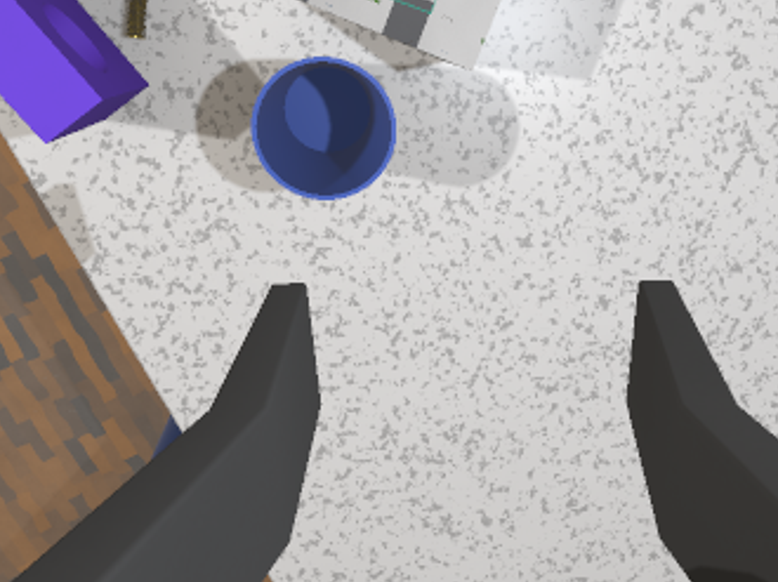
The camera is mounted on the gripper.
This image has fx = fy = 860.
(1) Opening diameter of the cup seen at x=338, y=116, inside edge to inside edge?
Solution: about 6.4 cm
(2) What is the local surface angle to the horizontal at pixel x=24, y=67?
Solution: about 0°
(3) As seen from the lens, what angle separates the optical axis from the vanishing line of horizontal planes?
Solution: about 73°
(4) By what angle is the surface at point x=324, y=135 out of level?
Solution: about 1°
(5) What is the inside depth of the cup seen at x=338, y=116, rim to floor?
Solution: about 10.3 cm
